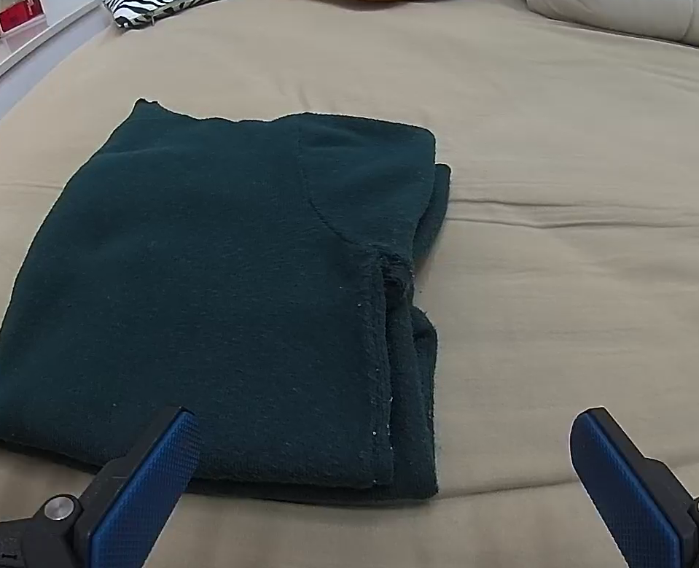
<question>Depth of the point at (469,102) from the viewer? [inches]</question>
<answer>The point at (469,102) sits about 13.2 in away.</answer>
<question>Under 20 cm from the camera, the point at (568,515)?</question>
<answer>yes</answer>
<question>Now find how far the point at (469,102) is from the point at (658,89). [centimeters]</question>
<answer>roughly 23.4 cm</answer>
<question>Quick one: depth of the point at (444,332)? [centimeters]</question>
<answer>The point at (444,332) sits about 20.0 cm away.</answer>
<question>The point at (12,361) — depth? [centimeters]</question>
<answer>Roughly 18.9 cm from the viewpoint.</answer>
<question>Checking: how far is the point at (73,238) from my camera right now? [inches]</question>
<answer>9.1 in or so.</answer>
